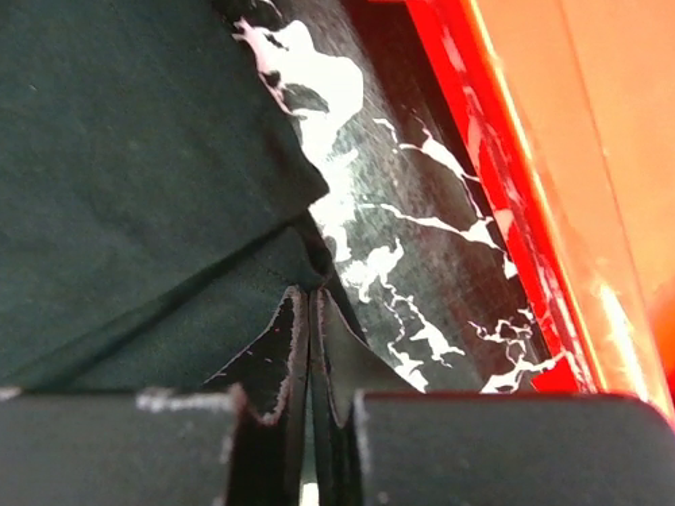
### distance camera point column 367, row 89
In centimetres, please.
15.0 cm

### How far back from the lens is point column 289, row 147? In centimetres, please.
15.1 cm

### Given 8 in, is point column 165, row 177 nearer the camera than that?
yes

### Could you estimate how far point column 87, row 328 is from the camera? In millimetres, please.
157 mm

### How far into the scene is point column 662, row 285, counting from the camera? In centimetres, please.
19.9 cm

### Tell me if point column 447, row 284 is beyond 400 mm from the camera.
no

